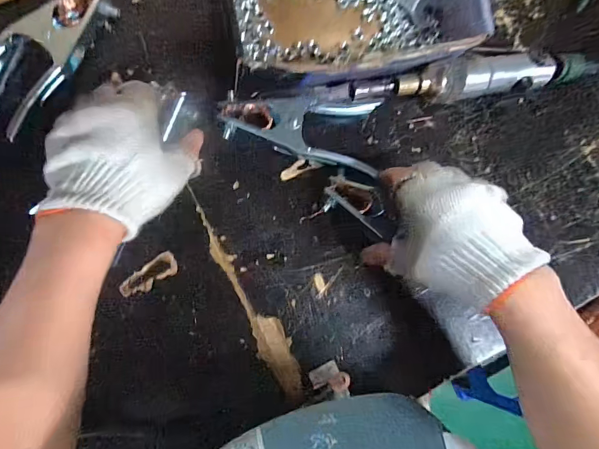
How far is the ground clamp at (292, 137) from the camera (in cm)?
36.7
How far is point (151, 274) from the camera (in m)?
0.355
